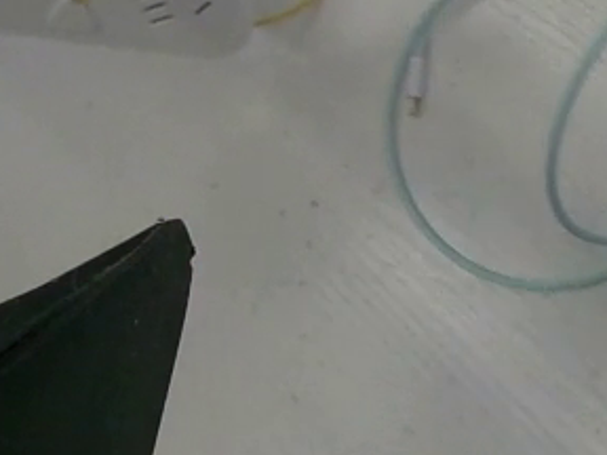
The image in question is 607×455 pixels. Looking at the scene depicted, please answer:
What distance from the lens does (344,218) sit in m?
0.33

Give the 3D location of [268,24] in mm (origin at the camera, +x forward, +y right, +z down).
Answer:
(355, -15, -87)

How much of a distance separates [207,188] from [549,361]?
162mm

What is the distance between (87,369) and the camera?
0.11 meters

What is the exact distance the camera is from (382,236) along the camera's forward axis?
1.046 feet

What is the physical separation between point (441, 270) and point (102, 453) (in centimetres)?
20.2

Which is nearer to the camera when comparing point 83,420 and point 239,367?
point 83,420

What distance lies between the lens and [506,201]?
29.3cm

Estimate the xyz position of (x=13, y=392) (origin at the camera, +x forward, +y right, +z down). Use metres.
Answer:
(0.095, -0.030, 0.017)

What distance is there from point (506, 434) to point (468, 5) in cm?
15.8

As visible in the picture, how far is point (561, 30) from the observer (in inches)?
11.27

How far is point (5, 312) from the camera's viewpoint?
10.8cm

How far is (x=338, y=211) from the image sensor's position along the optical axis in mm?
329

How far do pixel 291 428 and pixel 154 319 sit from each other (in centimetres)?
20.6

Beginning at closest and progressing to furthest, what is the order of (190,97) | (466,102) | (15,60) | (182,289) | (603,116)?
(182,289) → (603,116) → (466,102) → (190,97) → (15,60)

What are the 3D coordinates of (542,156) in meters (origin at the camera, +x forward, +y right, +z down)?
(0.287, 0.085, -0.025)

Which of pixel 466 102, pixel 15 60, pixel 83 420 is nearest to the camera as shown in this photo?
pixel 83 420

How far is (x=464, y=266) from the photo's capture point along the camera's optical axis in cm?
30.0

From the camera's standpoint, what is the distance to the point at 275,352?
1.116ft

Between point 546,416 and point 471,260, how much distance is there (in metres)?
0.06

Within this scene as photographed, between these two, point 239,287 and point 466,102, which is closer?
point 466,102

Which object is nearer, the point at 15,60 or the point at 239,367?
the point at 239,367

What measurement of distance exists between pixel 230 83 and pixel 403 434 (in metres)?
0.16
